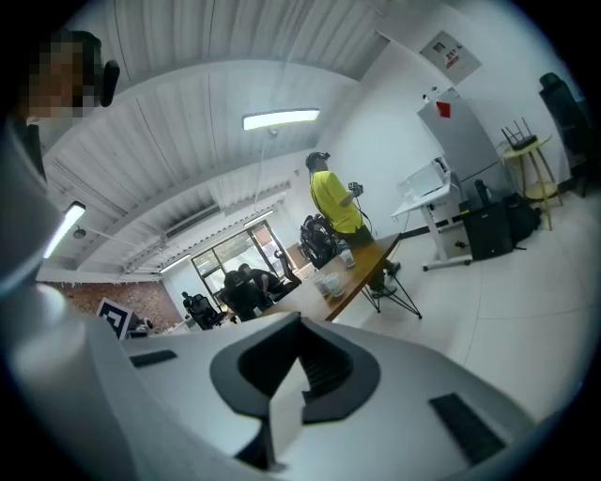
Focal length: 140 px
In this photo, does the spot at pixel x=344, y=162 lie less than 1.2 m from the point the shot was taken from?
(A) Yes
(B) No
B
What's the distance from my viewpoint to the spot at pixel x=383, y=213?
(A) 2.48 m
(B) 8.24 m
(C) 4.52 m
A
Which would the camera see as farther away: the spot at pixel x=353, y=113 or the spot at pixel x=344, y=201?
(A) the spot at pixel x=344, y=201
(B) the spot at pixel x=353, y=113
B
How much distance separates the camera from the spot at pixel x=392, y=205?
(A) 3.15 m
(B) 2.23 m
(C) 4.44 m
(D) 6.26 m
B
nearer the camera? the spot at pixel x=398, y=267 or the spot at pixel x=303, y=140
(A) the spot at pixel x=303, y=140
(B) the spot at pixel x=398, y=267
B
